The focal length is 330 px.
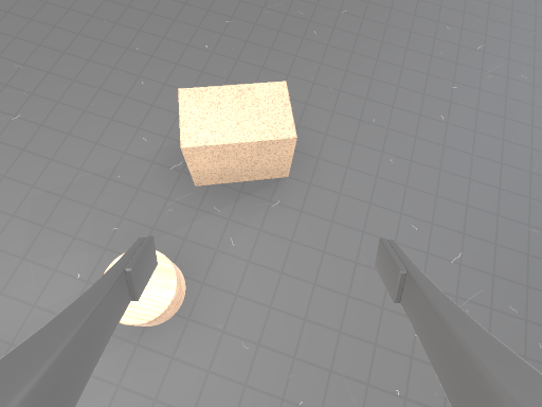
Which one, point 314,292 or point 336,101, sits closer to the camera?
point 314,292

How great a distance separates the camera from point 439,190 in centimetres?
27.0

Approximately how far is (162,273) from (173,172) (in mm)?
92

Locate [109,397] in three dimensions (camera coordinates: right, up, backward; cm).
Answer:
(-10.1, -12.1, -20.3)

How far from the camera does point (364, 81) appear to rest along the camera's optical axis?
0.309 metres

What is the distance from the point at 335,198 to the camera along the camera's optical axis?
0.262 meters

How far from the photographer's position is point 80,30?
1.029 feet

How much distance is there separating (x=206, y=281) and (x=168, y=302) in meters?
0.039

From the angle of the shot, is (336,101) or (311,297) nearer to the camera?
(311,297)

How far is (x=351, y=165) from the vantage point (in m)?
0.274

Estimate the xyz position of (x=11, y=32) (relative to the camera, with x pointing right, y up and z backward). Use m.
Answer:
(-0.245, 0.161, -0.308)

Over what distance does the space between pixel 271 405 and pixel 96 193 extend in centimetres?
19.7

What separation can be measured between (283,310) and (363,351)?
60 millimetres

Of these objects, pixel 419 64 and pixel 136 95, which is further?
pixel 419 64

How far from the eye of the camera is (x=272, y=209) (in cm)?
25.6

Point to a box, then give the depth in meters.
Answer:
[236, 131], 0.211 meters

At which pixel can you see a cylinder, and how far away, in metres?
[157, 295], 0.199 metres

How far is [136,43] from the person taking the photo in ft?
1.020

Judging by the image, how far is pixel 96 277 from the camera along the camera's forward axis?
0.230 metres
